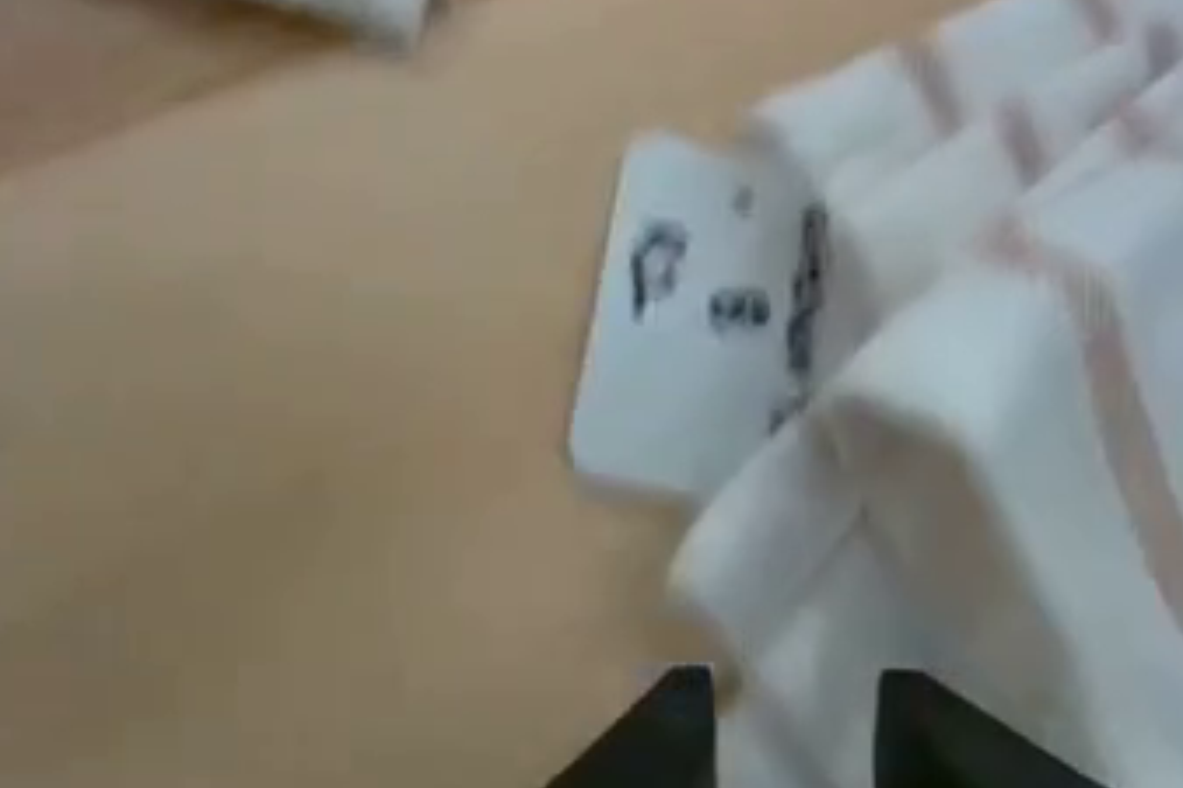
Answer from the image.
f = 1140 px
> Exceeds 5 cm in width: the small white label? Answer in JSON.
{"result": false}
